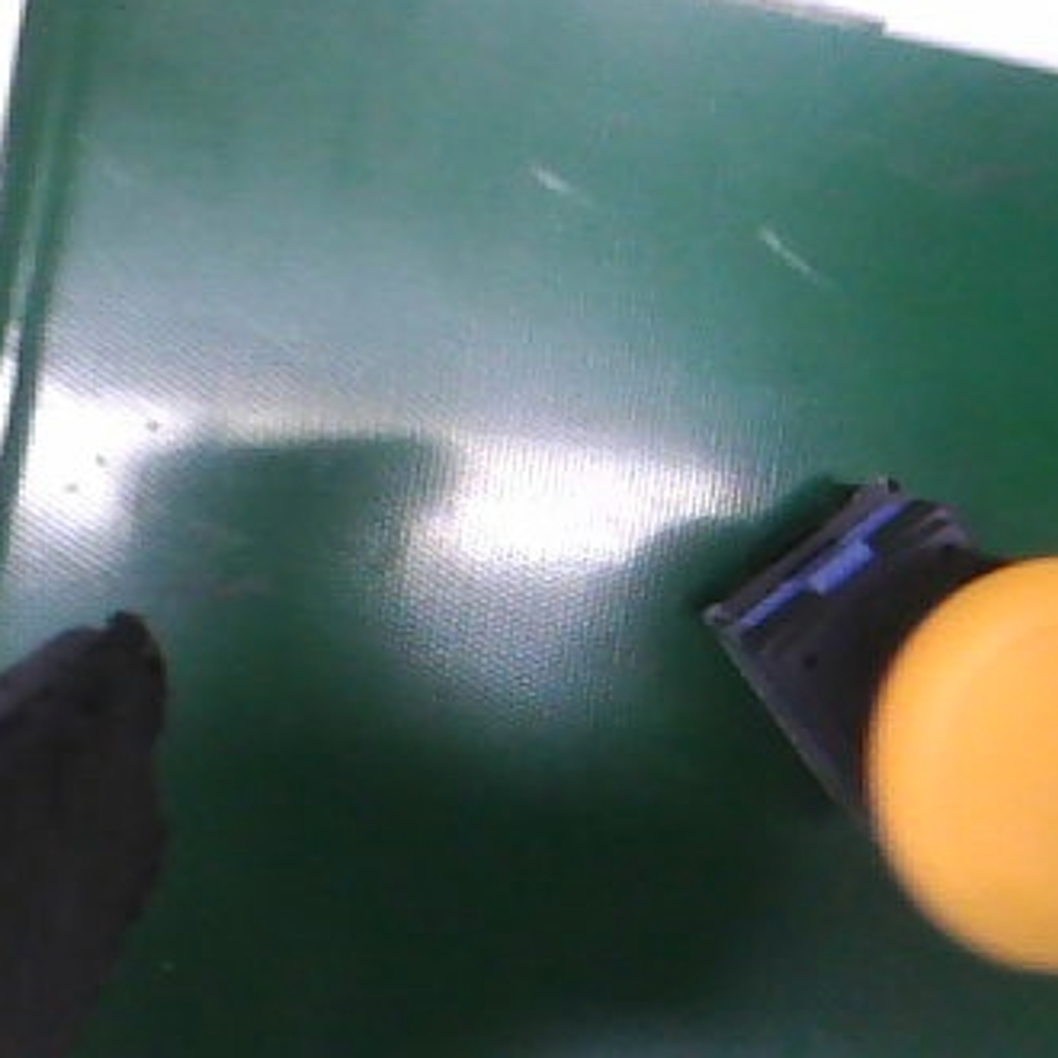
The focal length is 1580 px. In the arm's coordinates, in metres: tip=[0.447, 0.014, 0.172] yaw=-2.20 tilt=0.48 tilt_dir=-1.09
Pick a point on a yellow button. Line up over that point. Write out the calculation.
Yellow button: at (1053, 726)
Where the gripper would land: (532, 670)
Offset right in the image ≈ 0.044 m
Offset up in the image ≈ 0.002 m
Image right, in the arm's axes = (cos(yaw), sin(yaw)) = (cos(-2.20), sin(-2.20)) = (-0.589, -0.808)
Image up, in the arm's axes = (-sin(yaw), cos(yaw)) = (0.808, -0.589)
Move = offset right · image right + offset up · image up = 0.044 · (-0.589, -0.808) + 0.002 · (0.808, -0.589) = (-0.024, -0.037) m
Goal = tip + move = (0.447, 0.014) + (-0.024, -0.037) = (0.423, -0.023) m
Length of the move = √((-0.024)² + (-0.037)²) = 0.044 m
Lined up before the move (within 0.02 m)? 0.044 ≥ 0.02, so no
